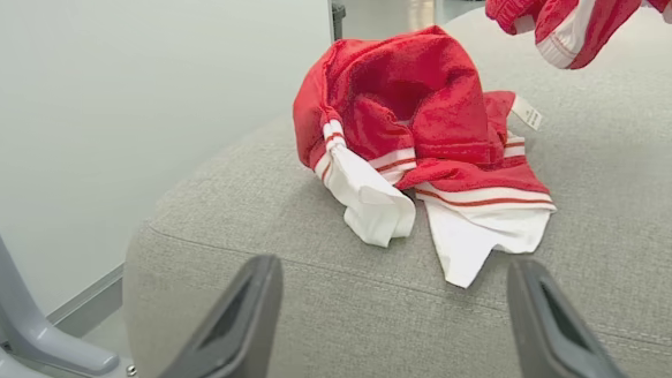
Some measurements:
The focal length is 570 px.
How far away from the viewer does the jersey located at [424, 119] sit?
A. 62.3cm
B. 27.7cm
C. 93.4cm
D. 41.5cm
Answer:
D
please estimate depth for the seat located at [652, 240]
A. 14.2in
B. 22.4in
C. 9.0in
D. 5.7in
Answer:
A
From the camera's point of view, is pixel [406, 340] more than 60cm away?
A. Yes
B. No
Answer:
B
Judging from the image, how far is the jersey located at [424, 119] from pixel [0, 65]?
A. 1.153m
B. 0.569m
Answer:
B
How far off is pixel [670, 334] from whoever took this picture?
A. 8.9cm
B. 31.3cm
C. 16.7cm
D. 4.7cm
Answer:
B
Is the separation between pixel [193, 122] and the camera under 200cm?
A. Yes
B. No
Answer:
A
